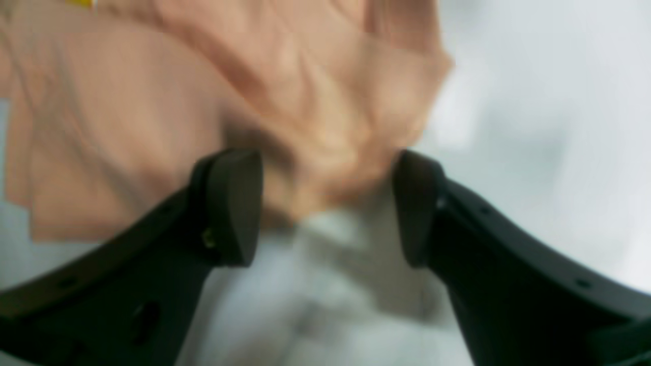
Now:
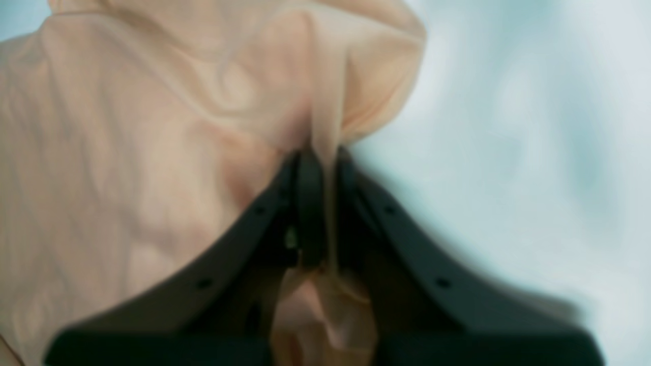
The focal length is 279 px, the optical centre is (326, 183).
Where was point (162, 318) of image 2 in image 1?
on the gripper
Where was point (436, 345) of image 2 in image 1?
on the gripper
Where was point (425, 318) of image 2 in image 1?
on the gripper
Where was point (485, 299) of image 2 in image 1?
on the gripper
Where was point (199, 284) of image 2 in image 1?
on the gripper
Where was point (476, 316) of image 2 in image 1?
on the gripper
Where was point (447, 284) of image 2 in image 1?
on the gripper
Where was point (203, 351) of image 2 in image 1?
on the gripper
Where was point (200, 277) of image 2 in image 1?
on the gripper
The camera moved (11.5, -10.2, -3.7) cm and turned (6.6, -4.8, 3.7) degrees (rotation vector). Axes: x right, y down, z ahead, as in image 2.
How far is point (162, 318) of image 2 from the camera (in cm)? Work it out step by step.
Match in image 1: it moves with the camera, so can't triangulate
Depth ≈ 4.9 cm
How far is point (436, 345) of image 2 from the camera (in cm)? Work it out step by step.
Match in image 1: it moves with the camera, so can't triangulate
Depth ≈ 3.8 cm
